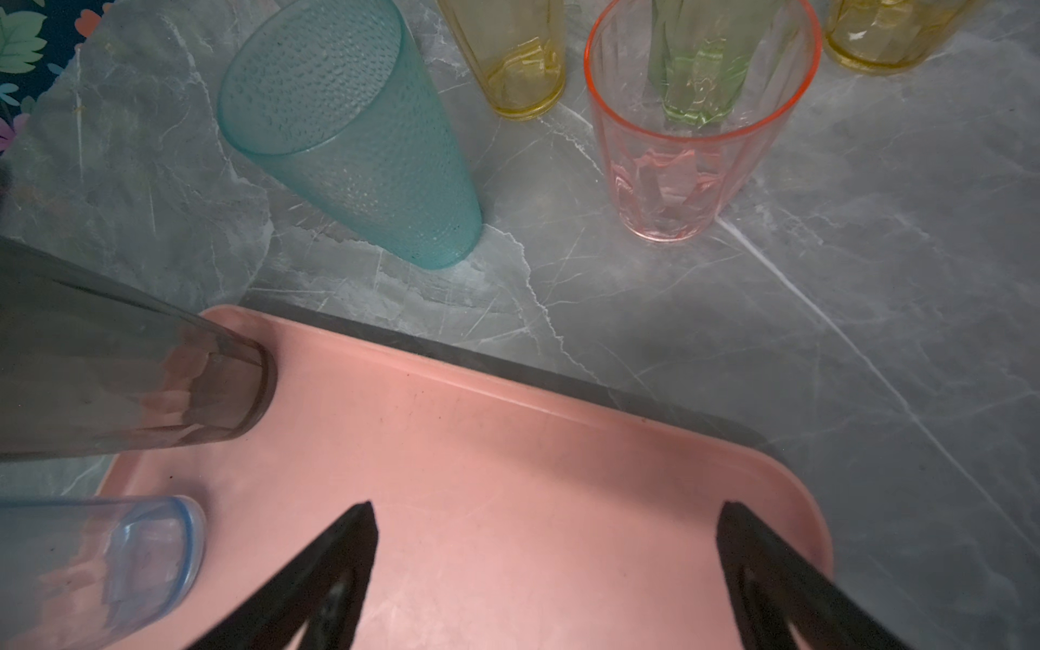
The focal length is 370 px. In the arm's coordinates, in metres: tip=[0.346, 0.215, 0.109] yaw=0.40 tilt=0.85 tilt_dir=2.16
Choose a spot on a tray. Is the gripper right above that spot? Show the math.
Tray: pixel (546, 502)
Where the gripper would land: (578, 495)
Error right in the picture ≈ -0.016 m
Error up in the picture ≈ -0.003 m
Picture right, in the arm's axes = (cos(yaw), sin(yaw)) = (cos(0.40), sin(0.40)) = (0.921, 0.389)
Picture up, in the arm's axes = (-sin(yaw), cos(yaw)) = (-0.389, 0.921)
Move = error right × picture right + error up × picture up = -0.016 × (0.921, 0.389) + (-0.003) × (-0.389, 0.921) = (-0.014, -0.009) m
New position = tip + move = (0.346, 0.215) + (-0.014, -0.009) = (0.332, 0.206) m
Distance to move = √((-0.014)² + (-0.009)²) = 0.017 m
Lined up (within 0.02 m)? 0.017 < 0.02, so yes
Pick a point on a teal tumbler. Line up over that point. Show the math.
Teal tumbler: pixel (344, 145)
Where the gripper would land: (578, 495)
Error right in the picture ≈ -0.066 m
Error up in the picture ≈ 0.111 m
Picture right, in the arm's axes = (cos(yaw), sin(yaw)) = (cos(0.40), sin(0.40)) = (0.921, 0.389)
Picture up, in the arm's axes = (-sin(yaw), cos(yaw)) = (-0.389, 0.921)
Move = error right × picture right + error up × picture up = -0.066 × (0.921, 0.389) + 0.111 × (-0.389, 0.921) = (-0.104, 0.077) m
New position = tip + move = (0.346, 0.215) + (-0.104, 0.077) = (0.242, 0.292) m
Distance to move = √((-0.104)² + 0.077²) = 0.129 m
Lined up to begin with (within 0.02 m)? 0.129 ≥ 0.02, so no
